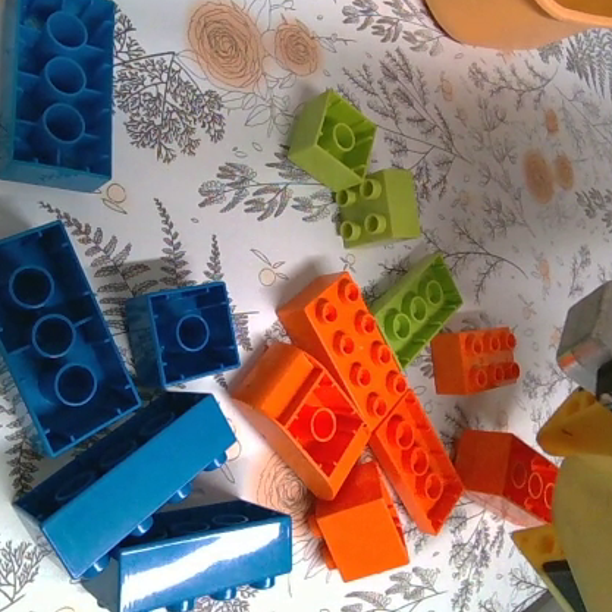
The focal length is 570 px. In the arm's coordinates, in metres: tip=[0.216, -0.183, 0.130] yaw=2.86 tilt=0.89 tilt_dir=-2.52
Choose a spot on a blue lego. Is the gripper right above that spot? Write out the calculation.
Blue lego: at (22, 282)
Going straight down, the gripper lands at: (77, 448)
Offset right in the image ≈ -0.016 m
Offset up in the image ≈ 0.048 m
Image right, in the arm's axes = (cos(yaw), sin(yaw)) = (cos(2.86), sin(2.86)) = (-0.961, 0.278)
Image up, in the arm's axes = (-sin(yaw), cos(yaw)) = (-0.278, -0.961)
Move = offset right × image right + offset up × image up = -0.016 × (-0.961, 0.278) + 0.048 × (-0.278, -0.961) = (0.002, -0.051) m
Goal = tip + move = (0.216, -0.183) + (0.002, -0.051) = (0.218, -0.234) m
Length of the move = √(0.002² + (-0.051)²) = 0.051 m
Lined up (within 0.02 m)? 0.051 ≥ 0.02, so no
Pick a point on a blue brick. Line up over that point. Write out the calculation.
Blue brick: at (103, 498)
Going straight down, the gripper lands at: (77, 448)
Offset right in the image ≈ 0.006 m
Offset up in the image ≈ -0.014 m
Image right, in the arm's axes = (cos(yaw), sin(yaw)) = (cos(2.86), sin(2.86)) = (-0.961, 0.278)
Image up, in the arm's axes = (-sin(yaw), cos(yaw)) = (-0.278, -0.961)
Move = offset right × image right + offset up × image up = 0.006 × (-0.961, 0.278) + (-0.014) × (-0.278, -0.961) = (-0.002, 0.015) m
Goal = tip + move = (0.216, -0.183) + (-0.002, 0.015) = (0.214, -0.168) m
Length of the move = √((-0.002)² + 0.015²) = 0.015 m
Lined up before the move (within 0.02 m)? 0.015 < 0.02, so yes
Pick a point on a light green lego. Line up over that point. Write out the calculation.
Light green lego: at (332, 135)
Going straight down, the gripper lands at: (77, 448)
Offset right in the image ≈ 0.106 m
Offset up in the image ≈ 0.125 m
Image right, in the arm's axes = (cos(yaw), sin(yaw)) = (cos(2.86), sin(2.86)) = (-0.961, 0.278)
Image up, in the arm's axes = (-sin(yaw), cos(yaw)) = (-0.278, -0.961)
Move = offset right × image right + offset up × image up = 0.106 × (-0.961, 0.278) + 0.125 × (-0.278, -0.961) = (-0.137, -0.091) m
Goal = tip + move = (0.216, -0.183) + (-0.137, -0.091) = (0.079, -0.274) m
Length of the move = √((-0.137)² + (-0.091)²) = 0.164 m
Lined up before the move (within 0.02 m)? 0.164 ≥ 0.02, so no
